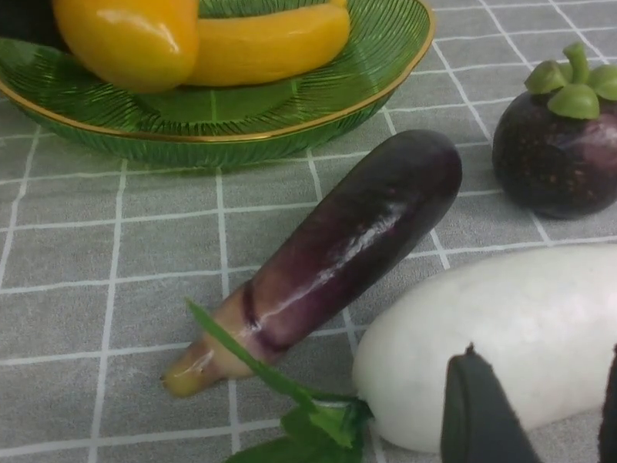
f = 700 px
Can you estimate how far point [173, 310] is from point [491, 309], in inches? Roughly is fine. I get 5 in.
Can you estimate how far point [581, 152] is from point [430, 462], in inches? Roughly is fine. I get 6 in.
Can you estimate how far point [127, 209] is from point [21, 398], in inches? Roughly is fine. I get 4 in.
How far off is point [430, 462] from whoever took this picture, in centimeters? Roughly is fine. Close to 24 cm.
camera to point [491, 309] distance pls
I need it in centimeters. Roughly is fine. I'd estimate 22 cm.
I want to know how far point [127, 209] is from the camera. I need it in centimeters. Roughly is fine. About 33 cm.
